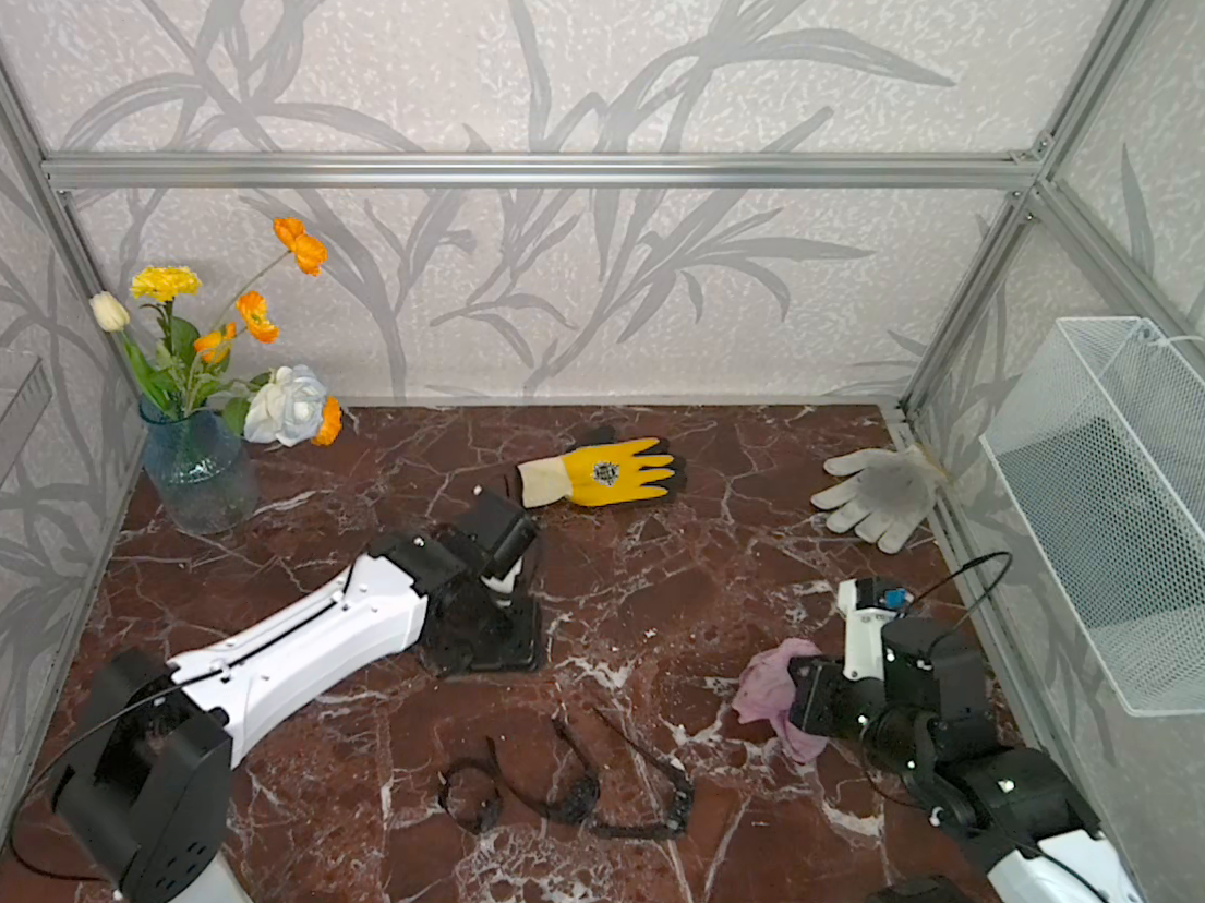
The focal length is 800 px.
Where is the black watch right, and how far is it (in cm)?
(681, 817), 80.5 cm
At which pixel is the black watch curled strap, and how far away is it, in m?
(468, 794), 0.862 m
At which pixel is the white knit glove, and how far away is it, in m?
(887, 492), 1.120 m
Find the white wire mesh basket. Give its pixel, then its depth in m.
(1098, 466), 0.989 m
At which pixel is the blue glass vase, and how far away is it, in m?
(207, 490), 1.024 m
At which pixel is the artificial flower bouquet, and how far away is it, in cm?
(284, 405), 83.2 cm
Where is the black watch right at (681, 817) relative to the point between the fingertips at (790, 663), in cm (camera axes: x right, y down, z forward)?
-10.8, 15.5, 0.3
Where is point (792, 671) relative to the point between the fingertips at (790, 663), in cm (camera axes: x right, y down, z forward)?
-0.3, 0.4, -1.4
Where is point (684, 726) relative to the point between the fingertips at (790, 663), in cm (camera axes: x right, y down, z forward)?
-8.1, 9.7, 10.8
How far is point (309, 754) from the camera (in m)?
0.889
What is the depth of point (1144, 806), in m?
0.842
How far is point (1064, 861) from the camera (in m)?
0.503
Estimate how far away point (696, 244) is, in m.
1.077
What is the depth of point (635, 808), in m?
0.852
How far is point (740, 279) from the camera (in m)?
1.117
